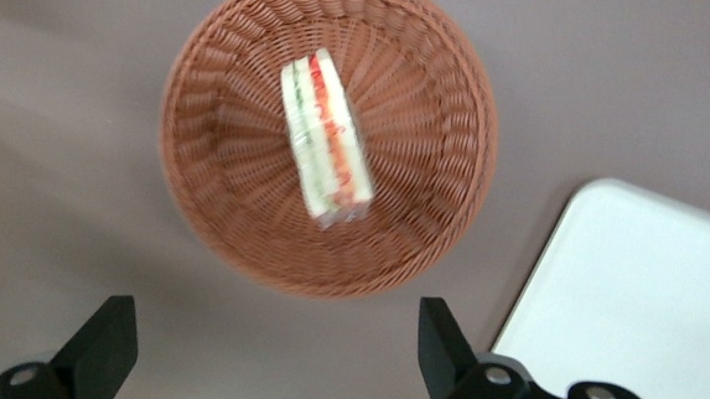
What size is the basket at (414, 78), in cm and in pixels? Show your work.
True span ~ 28.9 cm
Opposite edges: (210, 13), (446, 249)
Span in pixels = sqrt((446 - 210)**2 + (249 - 13)**2) = 334 px
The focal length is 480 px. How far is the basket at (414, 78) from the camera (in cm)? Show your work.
Depth = focal length * true span / span in pixels = 480 * 28.9 / 334 = 41.5 cm
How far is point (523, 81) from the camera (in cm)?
44.9
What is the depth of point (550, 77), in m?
0.446
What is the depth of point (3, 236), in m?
0.519
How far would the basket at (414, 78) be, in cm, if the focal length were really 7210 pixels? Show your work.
Depth = focal length * true span / span in pixels = 7210 * 28.9 / 334 = 623.9 cm
